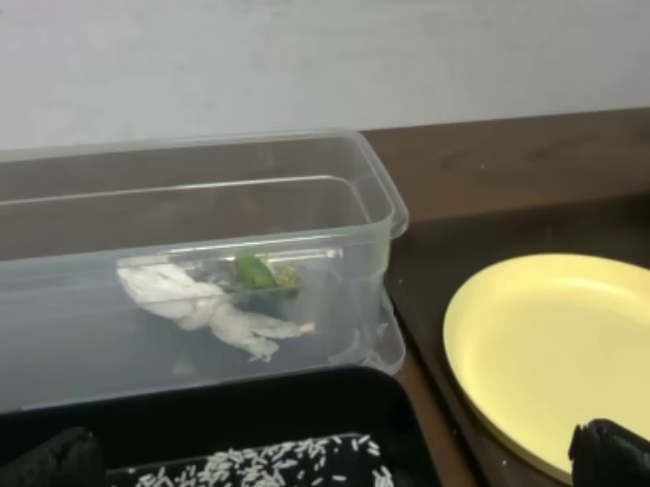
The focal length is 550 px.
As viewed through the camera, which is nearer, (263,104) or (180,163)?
(180,163)

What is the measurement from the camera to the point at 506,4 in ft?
1.916

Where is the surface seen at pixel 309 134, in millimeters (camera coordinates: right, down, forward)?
(-10, -71, 358)

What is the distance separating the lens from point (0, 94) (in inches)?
20.80

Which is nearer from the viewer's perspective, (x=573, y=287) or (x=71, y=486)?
(x=71, y=486)

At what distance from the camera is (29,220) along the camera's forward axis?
356 mm

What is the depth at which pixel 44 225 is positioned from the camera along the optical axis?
359mm

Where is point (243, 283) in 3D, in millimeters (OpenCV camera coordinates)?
(-39, 20, 265)

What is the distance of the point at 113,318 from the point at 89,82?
1.185ft

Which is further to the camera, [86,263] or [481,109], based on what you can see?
[481,109]

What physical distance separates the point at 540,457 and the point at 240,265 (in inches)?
6.66

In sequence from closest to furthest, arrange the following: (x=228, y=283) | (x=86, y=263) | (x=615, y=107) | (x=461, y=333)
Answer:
1. (x=86, y=263)
2. (x=228, y=283)
3. (x=461, y=333)
4. (x=615, y=107)

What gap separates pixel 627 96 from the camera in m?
0.671

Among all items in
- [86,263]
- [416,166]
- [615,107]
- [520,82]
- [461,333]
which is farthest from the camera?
[615,107]

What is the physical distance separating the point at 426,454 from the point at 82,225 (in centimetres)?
26.5

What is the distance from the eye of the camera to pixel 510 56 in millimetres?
614

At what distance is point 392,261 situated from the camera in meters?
0.405

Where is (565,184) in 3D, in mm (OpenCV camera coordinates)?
(228, -56, 512)

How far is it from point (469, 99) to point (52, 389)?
526 millimetres

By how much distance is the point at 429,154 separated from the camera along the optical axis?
57.1 centimetres

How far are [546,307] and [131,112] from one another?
437 millimetres

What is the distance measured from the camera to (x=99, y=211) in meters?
0.362

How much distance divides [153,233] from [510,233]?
0.271 meters
